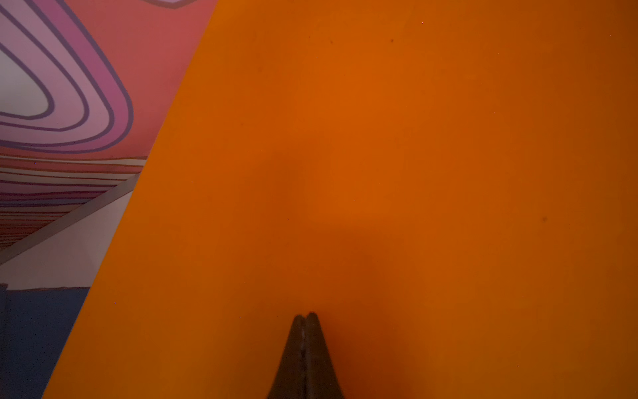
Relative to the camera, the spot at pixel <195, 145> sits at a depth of 15 cm.
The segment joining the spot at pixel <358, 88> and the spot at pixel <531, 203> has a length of 9 cm.
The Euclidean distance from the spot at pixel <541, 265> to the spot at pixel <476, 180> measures 4 cm.
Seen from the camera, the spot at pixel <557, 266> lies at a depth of 8 cm.
